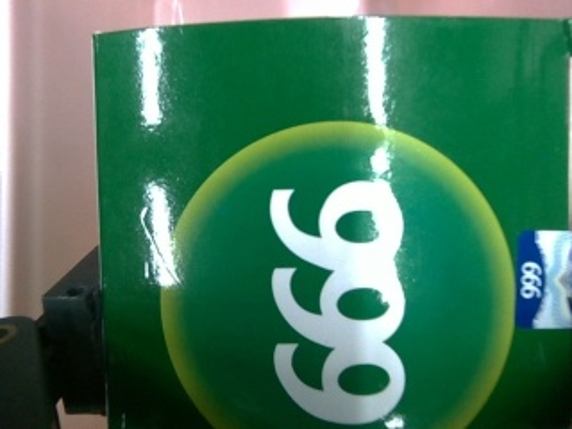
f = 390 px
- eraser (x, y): Eraser not found
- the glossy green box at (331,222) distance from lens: 6.2 cm
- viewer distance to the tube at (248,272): Not in this picture
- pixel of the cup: Not in view
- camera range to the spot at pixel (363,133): 6.1 cm
